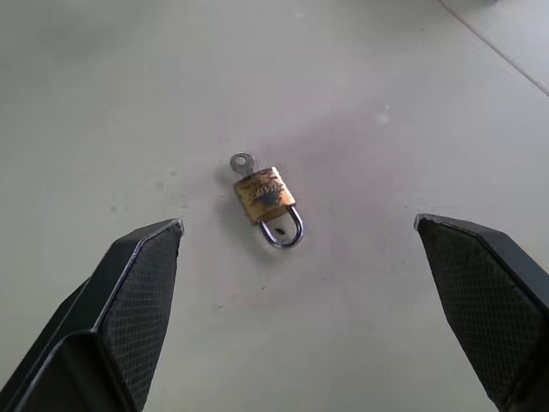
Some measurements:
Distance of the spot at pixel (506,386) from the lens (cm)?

The spot at pixel (506,386) sits about 6.6 centimeters away.

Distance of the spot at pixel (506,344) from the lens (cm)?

The spot at pixel (506,344) sits about 6.5 centimeters away.

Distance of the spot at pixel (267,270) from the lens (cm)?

The spot at pixel (267,270) sits about 16.5 centimeters away.

